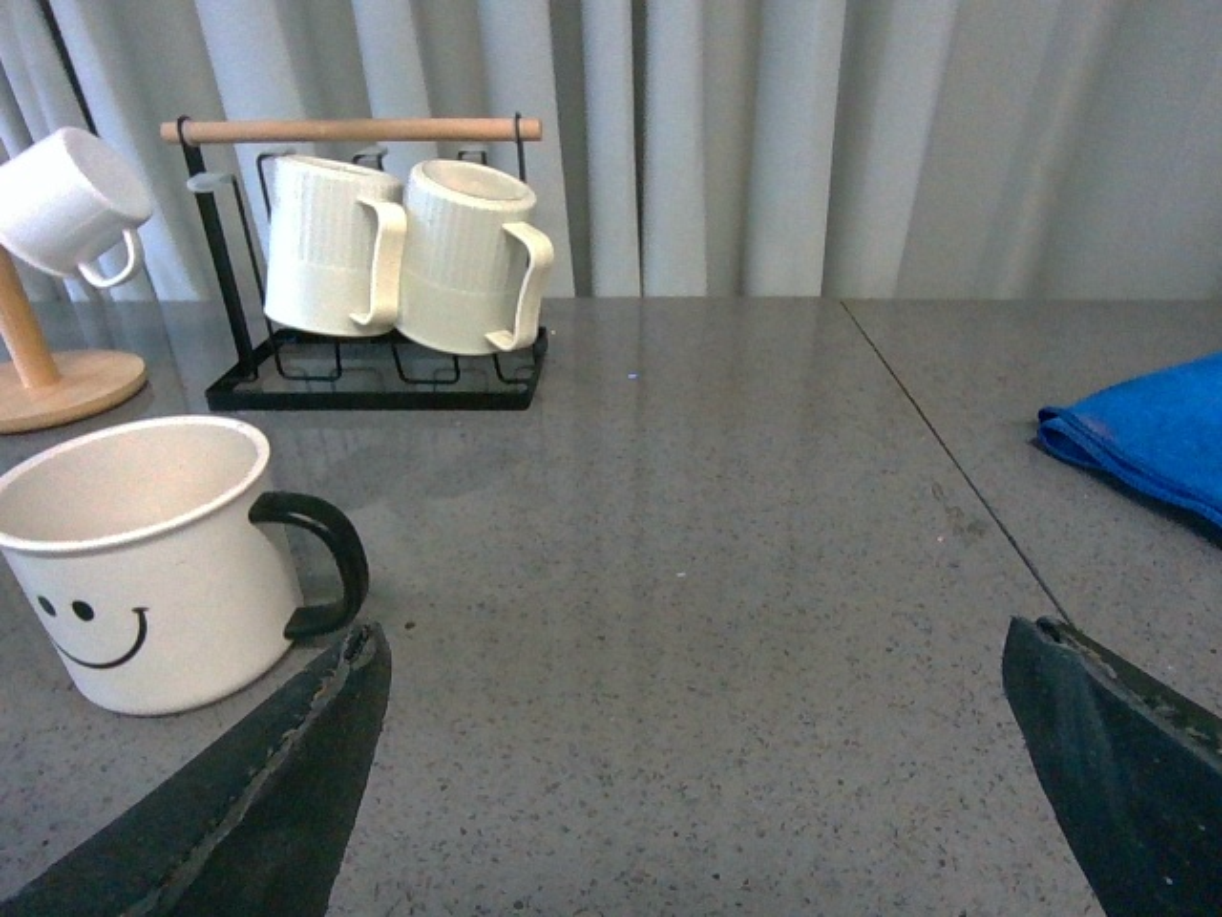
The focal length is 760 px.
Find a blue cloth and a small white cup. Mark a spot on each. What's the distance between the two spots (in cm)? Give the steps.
Blue cloth: at (1148, 430), depth: about 42.8 cm
Small white cup: at (478, 262), depth: about 44.8 cm
Gap across the image: about 39.6 cm
Depth gap = 44.8 - 42.8 = 2.0 cm
Straight-line distance = sqrt(gap across the image^2 + depth gap^2) = sqrt(39.6^2 + 2.0^2) = 39.7 cm
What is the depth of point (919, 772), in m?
0.266
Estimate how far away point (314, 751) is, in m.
0.080
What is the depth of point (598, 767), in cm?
27.0
